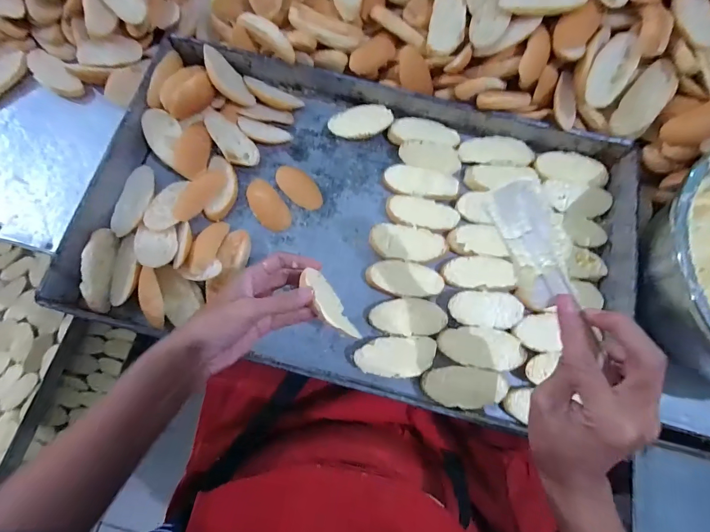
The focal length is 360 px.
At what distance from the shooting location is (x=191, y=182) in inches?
17.76

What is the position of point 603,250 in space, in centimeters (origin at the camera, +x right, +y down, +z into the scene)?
(30.8, -1.9, 44.6)

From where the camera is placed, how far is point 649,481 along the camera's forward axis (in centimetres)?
50.0

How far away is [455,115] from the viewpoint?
1.527ft

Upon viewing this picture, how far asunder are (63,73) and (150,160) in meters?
0.18

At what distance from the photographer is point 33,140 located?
47.3 centimetres

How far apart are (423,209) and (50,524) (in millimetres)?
447

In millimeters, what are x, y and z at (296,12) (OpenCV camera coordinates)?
(-71, -307, 436)

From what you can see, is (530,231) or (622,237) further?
(622,237)

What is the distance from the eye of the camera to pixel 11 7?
45.5 cm

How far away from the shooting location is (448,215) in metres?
0.45

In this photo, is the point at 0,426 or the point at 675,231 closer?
the point at 675,231

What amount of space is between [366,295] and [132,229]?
28.9 cm

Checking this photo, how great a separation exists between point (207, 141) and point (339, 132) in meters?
0.17

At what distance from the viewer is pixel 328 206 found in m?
0.46

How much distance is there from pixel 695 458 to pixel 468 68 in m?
0.59

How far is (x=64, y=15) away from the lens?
46.9 cm

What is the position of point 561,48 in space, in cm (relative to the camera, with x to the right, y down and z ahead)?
(24.4, -25.7, 42.5)

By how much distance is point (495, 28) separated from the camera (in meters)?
0.43

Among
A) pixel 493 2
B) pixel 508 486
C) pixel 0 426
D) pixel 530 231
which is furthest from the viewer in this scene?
pixel 0 426

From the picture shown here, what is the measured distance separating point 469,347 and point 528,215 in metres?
0.20

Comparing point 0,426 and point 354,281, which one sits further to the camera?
point 0,426

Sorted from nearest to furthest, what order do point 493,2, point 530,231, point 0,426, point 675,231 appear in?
point 530,231
point 675,231
point 493,2
point 0,426
